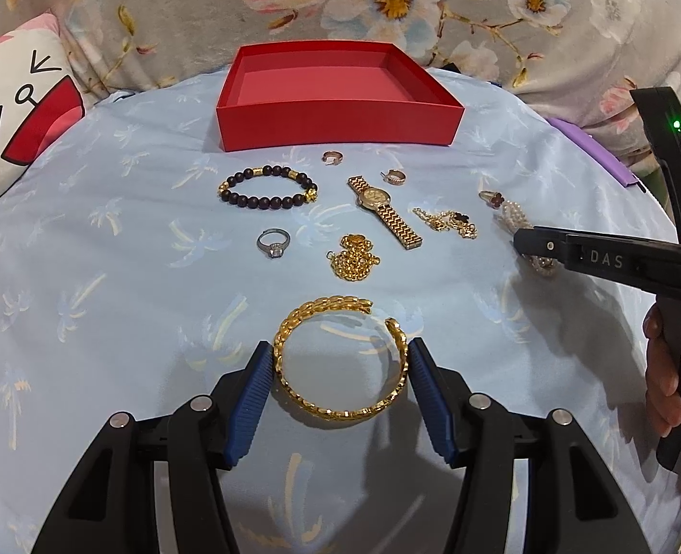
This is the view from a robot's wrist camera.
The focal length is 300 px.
From the camera's viewpoint, the farther of pixel (533,86) and pixel (213,153) is pixel (533,86).
Pixel (220,268) lies at roughly 159 millimetres from the camera.
Pixel (383,397) sits 122 millimetres from the camera.
Pixel (538,203) and pixel (585,359) differ in depth, and the closer of them is pixel (585,359).
